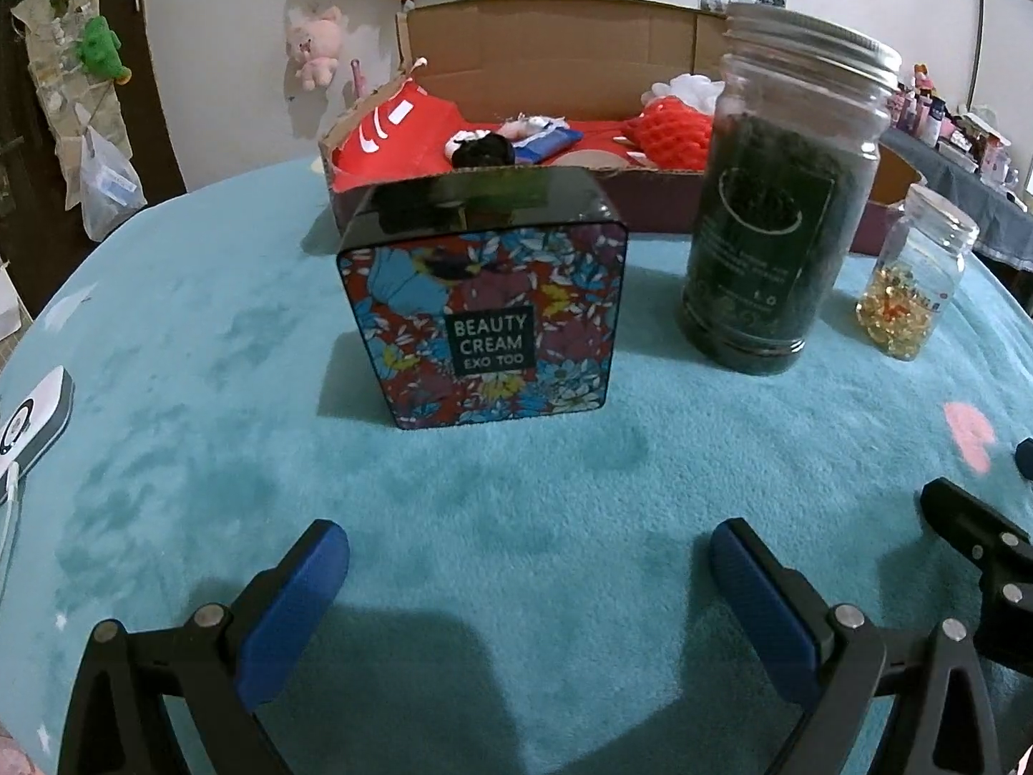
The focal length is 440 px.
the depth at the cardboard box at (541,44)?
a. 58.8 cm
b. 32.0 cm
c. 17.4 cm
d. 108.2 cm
b
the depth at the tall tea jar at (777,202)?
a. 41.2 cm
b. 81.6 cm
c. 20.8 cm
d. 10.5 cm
d
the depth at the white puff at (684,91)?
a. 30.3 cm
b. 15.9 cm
a
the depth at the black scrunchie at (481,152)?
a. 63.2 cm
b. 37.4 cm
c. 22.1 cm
c
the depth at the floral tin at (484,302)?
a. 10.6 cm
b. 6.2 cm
a
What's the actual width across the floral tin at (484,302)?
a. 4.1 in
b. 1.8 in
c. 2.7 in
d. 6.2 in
c
